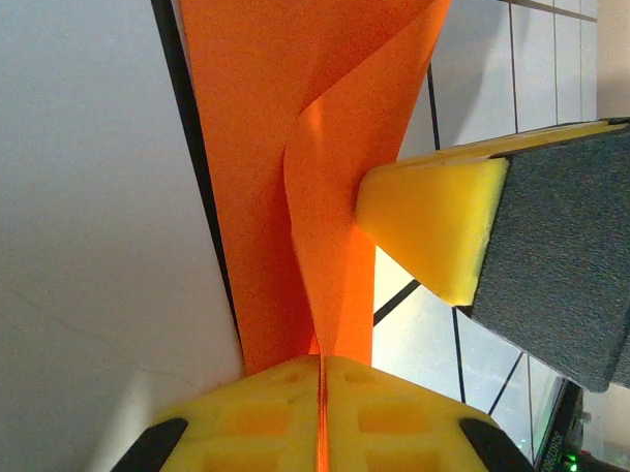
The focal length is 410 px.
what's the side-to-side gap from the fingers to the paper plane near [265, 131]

Maybe 1.2 centimeters to the left.

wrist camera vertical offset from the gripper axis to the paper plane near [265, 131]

You need 5.2 centimeters up.

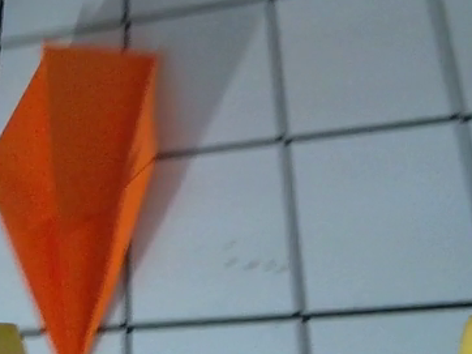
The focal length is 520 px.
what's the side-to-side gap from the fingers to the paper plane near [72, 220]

Maybe 9.0 centimeters to the left.

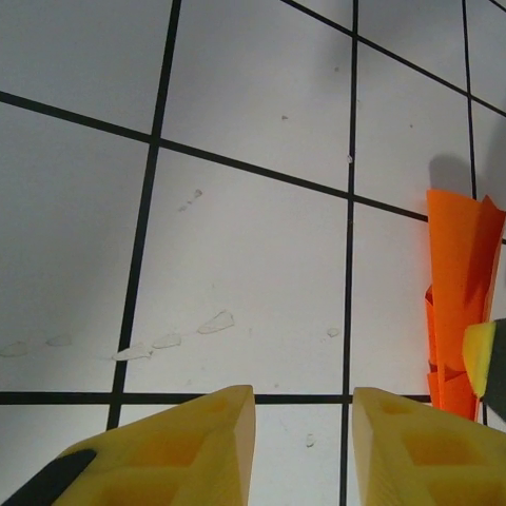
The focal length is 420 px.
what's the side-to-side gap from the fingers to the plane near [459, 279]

Maybe 9.1 centimeters to the right.

